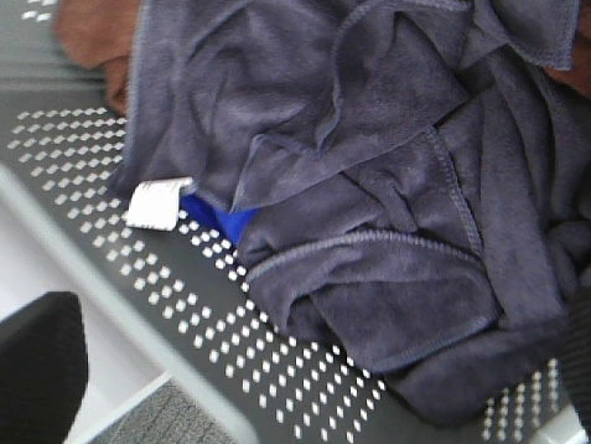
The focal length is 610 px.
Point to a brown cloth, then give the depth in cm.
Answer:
[98,3], 36.6 cm

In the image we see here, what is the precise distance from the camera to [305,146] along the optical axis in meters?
0.35

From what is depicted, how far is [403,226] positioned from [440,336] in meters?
0.06

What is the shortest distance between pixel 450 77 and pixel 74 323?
0.817ft

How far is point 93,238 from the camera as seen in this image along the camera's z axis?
0.32 m

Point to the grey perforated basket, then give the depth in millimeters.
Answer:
(81, 139), 370 millimeters

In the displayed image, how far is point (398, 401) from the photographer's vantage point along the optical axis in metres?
0.33

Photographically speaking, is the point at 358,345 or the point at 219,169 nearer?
the point at 358,345

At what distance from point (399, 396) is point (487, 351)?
5.8 cm

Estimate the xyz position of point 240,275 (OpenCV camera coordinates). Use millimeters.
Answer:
(-31, 31, 355)

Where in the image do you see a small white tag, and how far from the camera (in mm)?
(156, 204), 333 mm

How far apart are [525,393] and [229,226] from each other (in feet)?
0.60

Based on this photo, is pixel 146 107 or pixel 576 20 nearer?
pixel 576 20

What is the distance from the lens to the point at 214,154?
0.36 meters

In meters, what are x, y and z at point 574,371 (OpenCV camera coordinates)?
(0.053, 0.029, 0.118)

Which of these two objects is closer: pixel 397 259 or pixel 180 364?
pixel 180 364

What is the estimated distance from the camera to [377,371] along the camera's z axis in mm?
327

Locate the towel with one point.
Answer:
(364, 150)

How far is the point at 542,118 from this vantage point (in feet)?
0.92

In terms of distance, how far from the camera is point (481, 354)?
0.30m

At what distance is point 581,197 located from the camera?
0.27 m

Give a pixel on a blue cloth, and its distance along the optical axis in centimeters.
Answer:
[222, 222], 37.0 centimeters
